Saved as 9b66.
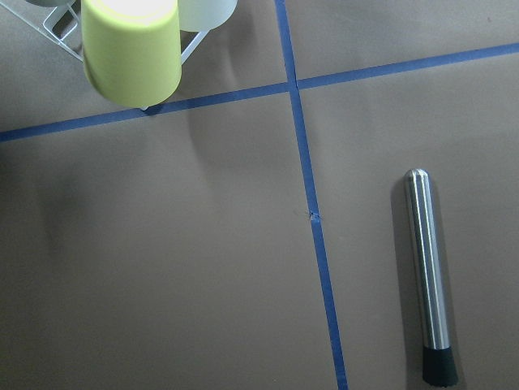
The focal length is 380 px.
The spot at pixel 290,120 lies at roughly 0.383 metres from the camera.
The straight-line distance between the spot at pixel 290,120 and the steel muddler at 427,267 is 0.198 metres.
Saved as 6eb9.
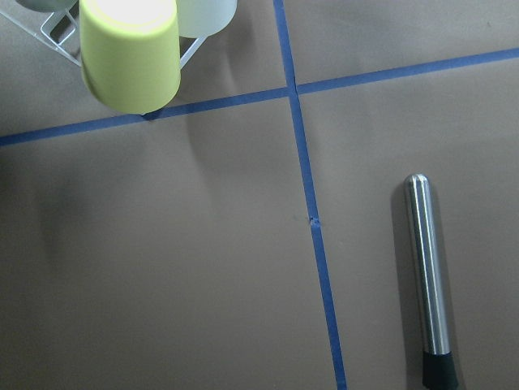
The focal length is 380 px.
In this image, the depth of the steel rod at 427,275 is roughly 0.367 metres.
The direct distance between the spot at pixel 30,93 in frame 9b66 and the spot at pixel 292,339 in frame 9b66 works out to 0.371 metres.
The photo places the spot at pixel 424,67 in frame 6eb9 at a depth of 0.378 metres.
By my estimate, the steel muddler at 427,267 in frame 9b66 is 0.368 metres from the camera.
